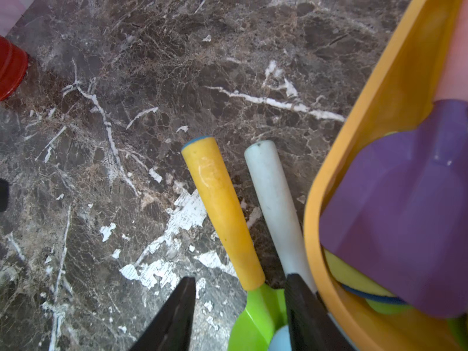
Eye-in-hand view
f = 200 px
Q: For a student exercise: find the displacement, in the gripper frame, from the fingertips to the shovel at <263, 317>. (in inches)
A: right: 0.7 inches, down: 1.9 inches, forward: 0.6 inches
